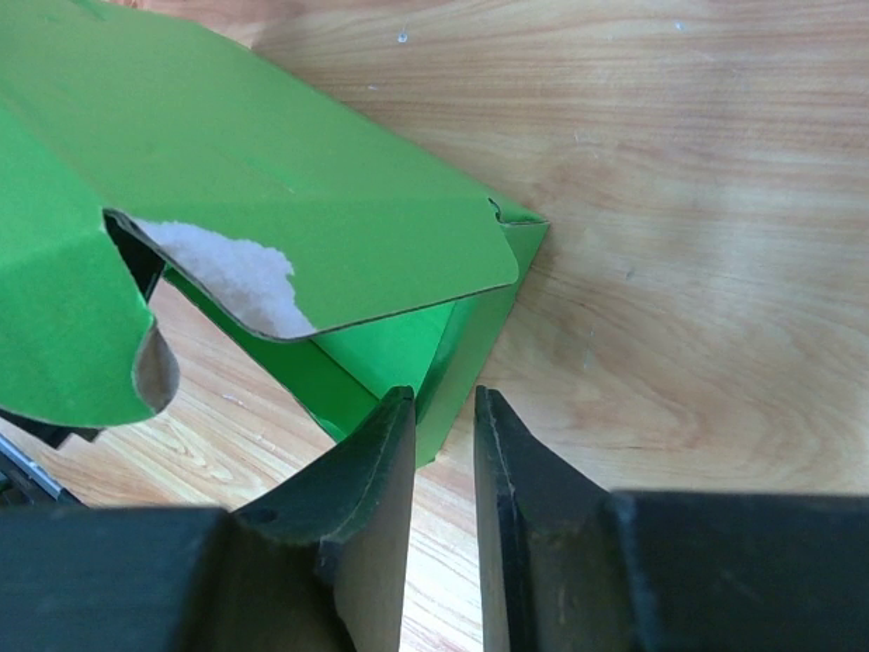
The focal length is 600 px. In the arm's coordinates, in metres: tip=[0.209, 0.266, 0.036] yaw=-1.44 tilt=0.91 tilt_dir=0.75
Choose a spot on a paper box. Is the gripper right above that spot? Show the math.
Paper box: at (79, 132)
Spot straight below the gripper: (438, 399)
Error right in the picture ≈ -0.013 m
Error up in the picture ≈ 0.059 m
Picture right, in the arm's axes = (cos(yaw), sin(yaw)) = (cos(-1.44), sin(-1.44)) = (0.130, -0.991)
Picture up, in the arm's axes = (-sin(yaw), cos(yaw)) = (0.991, 0.130)
Move = error right * picture right + error up * picture up = -0.013 * (0.130, -0.991) + 0.059 * (0.991, 0.130) = (0.057, 0.021) m
New position = tip + move = (0.209, 0.266) + (0.057, 0.021) = (0.266, 0.287) m
Length of the move = sqrt(0.057^2 + 0.021^2) = 0.061 m
Lined up (within 0.02 m)? 0.061 >= 0.02, so no
